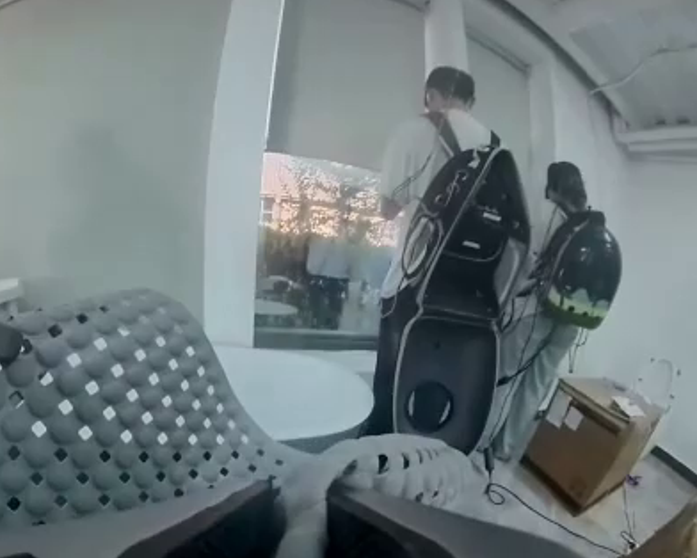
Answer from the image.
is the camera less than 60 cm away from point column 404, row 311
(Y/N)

N

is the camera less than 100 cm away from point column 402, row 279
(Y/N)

Y

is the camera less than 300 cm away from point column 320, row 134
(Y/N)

Y

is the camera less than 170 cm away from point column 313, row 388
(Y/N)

Y

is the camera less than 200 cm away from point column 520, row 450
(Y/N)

Y

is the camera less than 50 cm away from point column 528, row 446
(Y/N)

N

